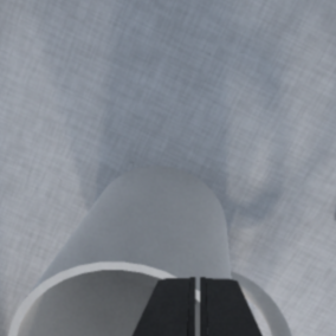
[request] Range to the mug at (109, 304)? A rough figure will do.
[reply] 22 cm
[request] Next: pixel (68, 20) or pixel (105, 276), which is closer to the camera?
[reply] Pixel (68, 20)
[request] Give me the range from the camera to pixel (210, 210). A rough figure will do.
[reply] 20 cm
